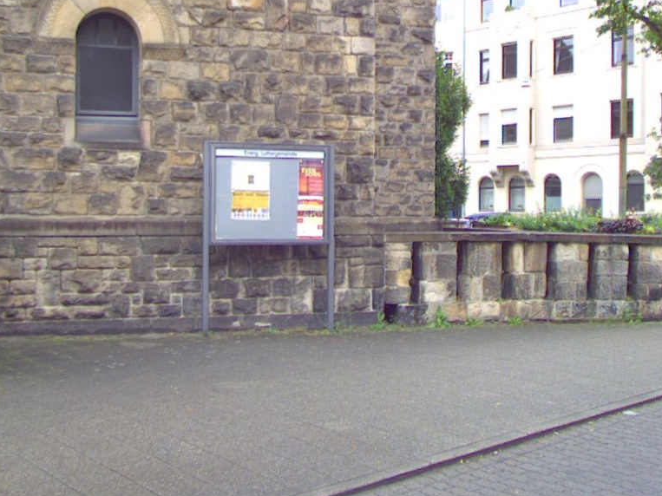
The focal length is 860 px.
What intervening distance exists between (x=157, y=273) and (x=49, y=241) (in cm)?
116

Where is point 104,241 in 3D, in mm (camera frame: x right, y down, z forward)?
(-2383, -68, 8951)

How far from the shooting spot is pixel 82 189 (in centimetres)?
894

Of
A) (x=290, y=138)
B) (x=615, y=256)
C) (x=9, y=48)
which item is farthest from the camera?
(x=615, y=256)

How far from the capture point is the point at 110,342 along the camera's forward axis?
836cm

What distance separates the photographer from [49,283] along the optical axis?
877 centimetres

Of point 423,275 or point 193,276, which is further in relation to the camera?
point 423,275

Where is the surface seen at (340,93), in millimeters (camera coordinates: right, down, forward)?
(102, -1722, 9875)

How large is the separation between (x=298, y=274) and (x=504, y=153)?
4113 centimetres

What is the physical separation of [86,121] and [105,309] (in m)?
1.96

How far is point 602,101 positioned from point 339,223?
1542 inches

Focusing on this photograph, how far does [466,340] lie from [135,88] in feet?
14.5

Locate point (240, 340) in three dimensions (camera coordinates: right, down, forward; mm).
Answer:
(-919, 892, 8703)

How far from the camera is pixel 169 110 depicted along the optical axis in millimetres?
9201

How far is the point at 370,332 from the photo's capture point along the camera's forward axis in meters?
9.54

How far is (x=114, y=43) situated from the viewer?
10660 mm

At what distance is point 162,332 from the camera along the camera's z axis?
29.9ft

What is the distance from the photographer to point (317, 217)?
9488 millimetres

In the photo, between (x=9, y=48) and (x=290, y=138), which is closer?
(x=9, y=48)

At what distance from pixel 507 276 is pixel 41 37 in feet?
20.0

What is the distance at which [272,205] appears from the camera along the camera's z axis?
9320 millimetres

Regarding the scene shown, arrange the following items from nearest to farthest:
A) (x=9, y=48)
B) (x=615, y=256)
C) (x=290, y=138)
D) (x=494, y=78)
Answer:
(x=9, y=48), (x=290, y=138), (x=615, y=256), (x=494, y=78)

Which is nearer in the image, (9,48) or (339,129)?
(9,48)
